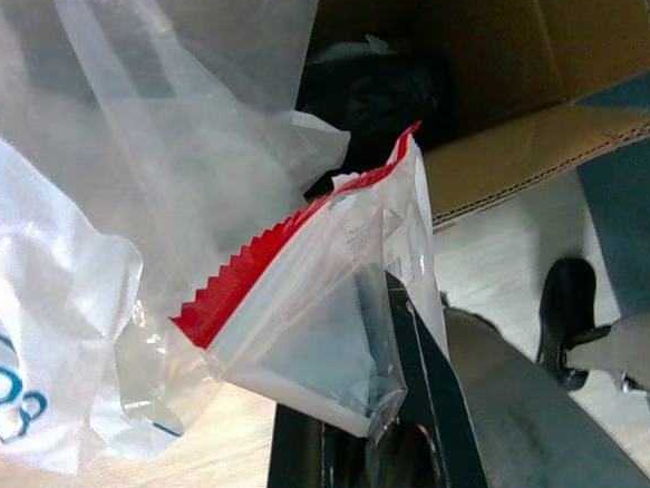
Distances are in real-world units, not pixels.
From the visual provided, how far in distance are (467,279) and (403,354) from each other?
62.0 cm

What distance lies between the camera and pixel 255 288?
65mm

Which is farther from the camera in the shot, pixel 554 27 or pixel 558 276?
pixel 558 276

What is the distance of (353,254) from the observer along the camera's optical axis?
0.080 meters

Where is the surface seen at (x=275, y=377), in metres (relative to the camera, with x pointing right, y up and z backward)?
(-0.007, -0.019, -0.064)

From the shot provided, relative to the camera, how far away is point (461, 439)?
2.42 inches

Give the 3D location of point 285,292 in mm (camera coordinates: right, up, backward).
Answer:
(-6, -7, -70)

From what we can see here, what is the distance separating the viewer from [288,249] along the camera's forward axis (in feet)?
0.227

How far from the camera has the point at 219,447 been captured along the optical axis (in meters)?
0.646

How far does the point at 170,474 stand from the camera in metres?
0.648

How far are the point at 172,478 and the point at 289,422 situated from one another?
0.694 m

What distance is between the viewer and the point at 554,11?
32.1 centimetres

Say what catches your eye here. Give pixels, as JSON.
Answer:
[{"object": "clear zip bag", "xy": [304, 292]}, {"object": "white plastic bag", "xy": [35, 303]}, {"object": "open cardboard box", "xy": [526, 158]}]

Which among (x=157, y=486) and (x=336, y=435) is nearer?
(x=336, y=435)

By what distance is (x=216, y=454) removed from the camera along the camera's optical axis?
647 mm

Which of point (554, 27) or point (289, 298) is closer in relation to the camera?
point (289, 298)

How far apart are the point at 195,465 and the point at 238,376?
67.8cm

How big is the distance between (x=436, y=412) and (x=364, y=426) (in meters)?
0.010
